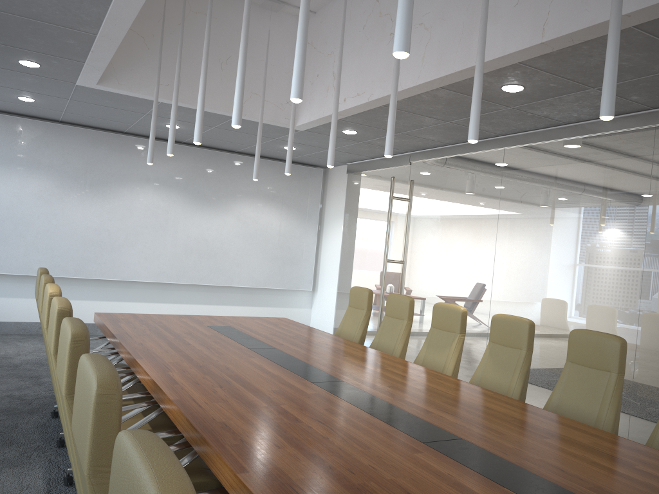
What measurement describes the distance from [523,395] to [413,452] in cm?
219

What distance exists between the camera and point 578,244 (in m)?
6.33

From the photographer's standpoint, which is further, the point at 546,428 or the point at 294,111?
the point at 294,111

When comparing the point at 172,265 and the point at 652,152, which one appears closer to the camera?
the point at 652,152

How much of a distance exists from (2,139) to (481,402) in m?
8.35

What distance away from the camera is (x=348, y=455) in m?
2.57

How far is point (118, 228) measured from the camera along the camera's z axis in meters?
9.70

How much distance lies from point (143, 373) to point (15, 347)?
215 inches

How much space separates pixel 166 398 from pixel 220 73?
17.1 ft

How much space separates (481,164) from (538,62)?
3.14 m

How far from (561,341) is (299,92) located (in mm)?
4662

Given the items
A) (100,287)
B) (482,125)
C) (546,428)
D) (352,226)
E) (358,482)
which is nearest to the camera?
(358,482)

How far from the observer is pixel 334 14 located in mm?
7213

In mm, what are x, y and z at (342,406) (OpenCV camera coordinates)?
(78, 943, 3365)

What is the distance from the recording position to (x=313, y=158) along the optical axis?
10.7 metres

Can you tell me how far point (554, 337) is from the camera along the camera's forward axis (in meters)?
6.50

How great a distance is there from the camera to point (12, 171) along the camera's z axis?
8.92 m

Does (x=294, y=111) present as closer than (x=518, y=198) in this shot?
Yes

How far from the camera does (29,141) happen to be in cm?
901

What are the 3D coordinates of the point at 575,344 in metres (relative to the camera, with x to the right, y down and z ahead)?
(1.82, 0.72, 4.21)

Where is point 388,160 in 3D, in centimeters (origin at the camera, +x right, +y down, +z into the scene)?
(100, -147, 970)

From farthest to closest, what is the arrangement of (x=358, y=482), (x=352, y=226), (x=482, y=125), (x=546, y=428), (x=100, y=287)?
(x=352, y=226), (x=100, y=287), (x=482, y=125), (x=546, y=428), (x=358, y=482)

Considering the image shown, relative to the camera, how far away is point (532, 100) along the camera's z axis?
5745 mm
